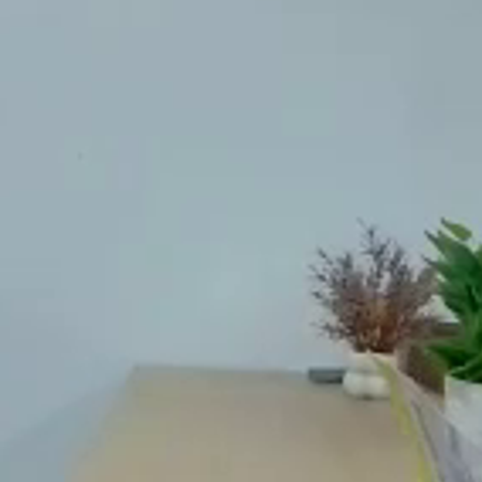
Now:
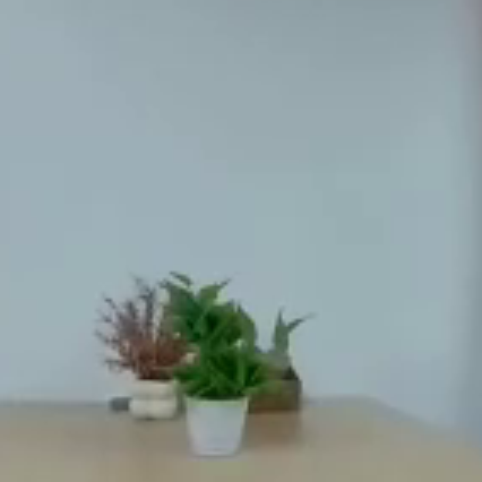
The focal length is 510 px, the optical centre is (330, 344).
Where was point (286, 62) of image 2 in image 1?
out of view
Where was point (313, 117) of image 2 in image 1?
out of view
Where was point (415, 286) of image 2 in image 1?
out of view
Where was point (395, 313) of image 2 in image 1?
out of view
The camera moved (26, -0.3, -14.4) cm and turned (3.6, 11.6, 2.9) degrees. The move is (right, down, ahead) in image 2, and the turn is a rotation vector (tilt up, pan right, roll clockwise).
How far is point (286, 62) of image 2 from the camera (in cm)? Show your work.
In image 1: out of view, so can't triangulate
Estimated depth ≈ 122.8 cm
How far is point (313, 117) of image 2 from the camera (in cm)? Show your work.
In image 1: out of view, so can't triangulate
Estimated depth ≈ 127.6 cm
